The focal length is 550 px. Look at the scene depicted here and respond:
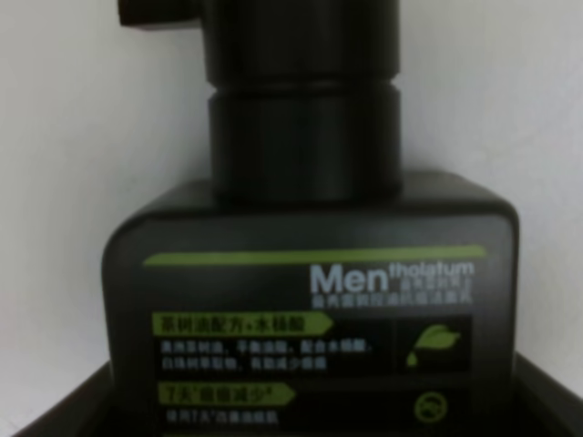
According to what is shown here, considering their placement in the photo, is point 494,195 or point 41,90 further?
point 41,90

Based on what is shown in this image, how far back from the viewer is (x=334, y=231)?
72 millimetres

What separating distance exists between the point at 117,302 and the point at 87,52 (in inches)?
1.79

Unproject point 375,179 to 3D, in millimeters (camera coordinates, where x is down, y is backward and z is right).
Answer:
(-6, -77, 11)

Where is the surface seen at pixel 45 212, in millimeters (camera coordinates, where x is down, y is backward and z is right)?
(-1, -101, -46)

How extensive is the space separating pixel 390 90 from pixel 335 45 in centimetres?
1.2

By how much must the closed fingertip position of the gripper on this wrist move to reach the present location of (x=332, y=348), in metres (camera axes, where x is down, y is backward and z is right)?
(-0.013, 0.049, 0.001)

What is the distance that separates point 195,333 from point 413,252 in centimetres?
3.2

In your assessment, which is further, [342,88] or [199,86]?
[199,86]

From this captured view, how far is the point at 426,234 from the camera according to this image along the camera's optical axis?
7.1cm

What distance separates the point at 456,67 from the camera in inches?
3.65

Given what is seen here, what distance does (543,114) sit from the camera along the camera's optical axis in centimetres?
9.4

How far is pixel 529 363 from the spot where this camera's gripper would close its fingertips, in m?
0.045

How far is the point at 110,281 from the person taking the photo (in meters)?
0.075

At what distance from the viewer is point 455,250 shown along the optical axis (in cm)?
7.2

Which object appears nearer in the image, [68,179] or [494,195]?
[494,195]

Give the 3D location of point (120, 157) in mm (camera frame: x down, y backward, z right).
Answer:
(-11, -98, -31)

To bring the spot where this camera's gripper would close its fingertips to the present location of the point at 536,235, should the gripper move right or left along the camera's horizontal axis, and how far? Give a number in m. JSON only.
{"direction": "right", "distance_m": 0.039}

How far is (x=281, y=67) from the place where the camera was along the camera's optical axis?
74 millimetres

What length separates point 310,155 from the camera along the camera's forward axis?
74 millimetres

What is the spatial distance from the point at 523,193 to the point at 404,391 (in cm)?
4.3

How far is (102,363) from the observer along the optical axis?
0.355ft

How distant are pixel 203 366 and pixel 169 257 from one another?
1.6 centimetres
